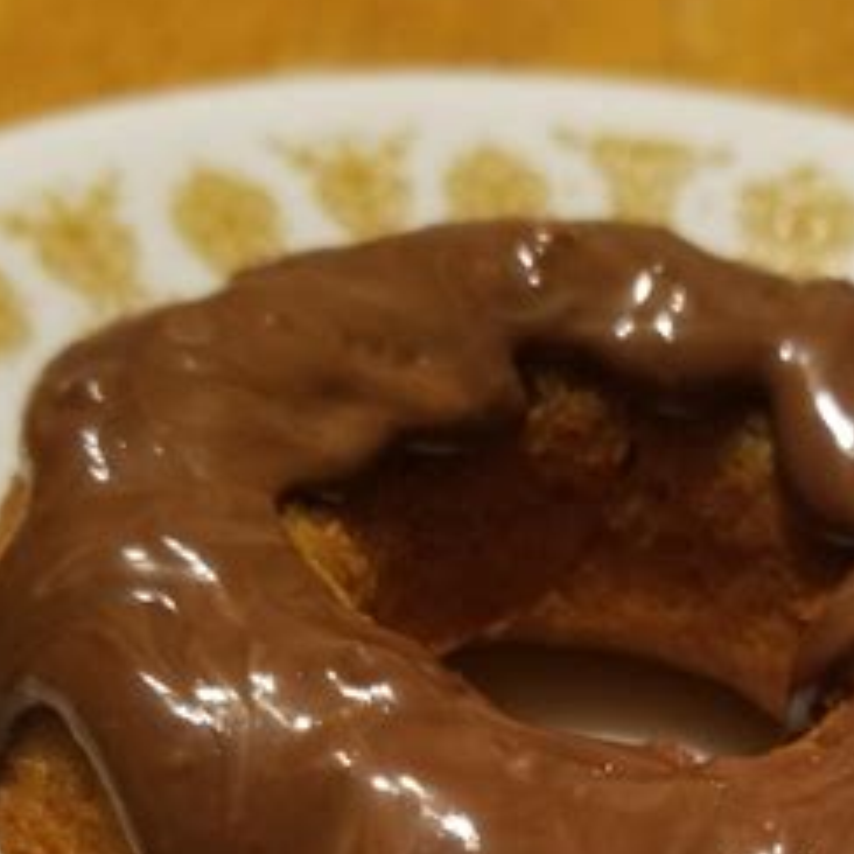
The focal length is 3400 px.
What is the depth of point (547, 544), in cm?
25.3
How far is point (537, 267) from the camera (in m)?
0.24
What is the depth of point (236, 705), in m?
0.20
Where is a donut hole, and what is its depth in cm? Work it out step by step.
Pixel: (589, 540)
Endpoints: (281, 512), (848, 561)
Size in the image = sqrt((848 - 281)^2 + (561 - 512)^2) = 569 px
True size ≈ 4.1 cm
Distance from the camera = focal length * true size / size in the image = 3400 * 4.1 / 569 = 24.5 cm
